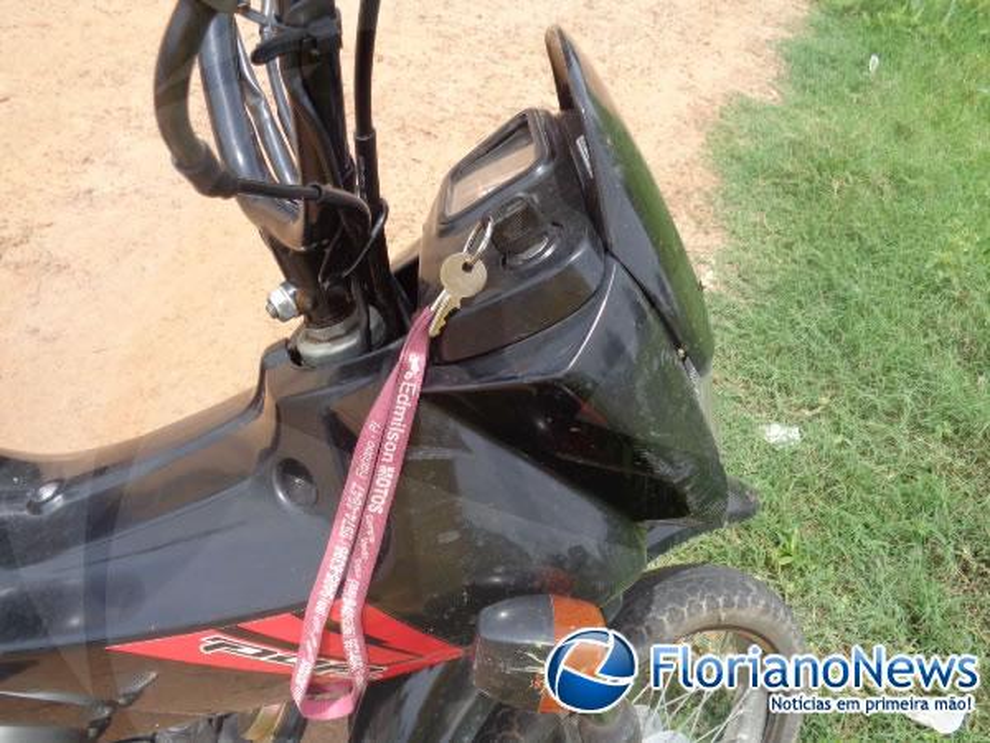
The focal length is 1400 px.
Can you estimate how wide the pink lanyard @ (365, 529) actually is?
2.2 centimeters

What distance is the front fairing @ (629, 203) from the camera at?
71.2 centimeters

i need the depth for the speedometer @ (492, 165)
74.5 centimeters

Roughly how long would you say the pink lanyard @ (365, 529) is?
20.7 centimeters

What depth would a depth sensor at the camera report for the pink lanyard @ (365, 529)?
68.6 centimeters

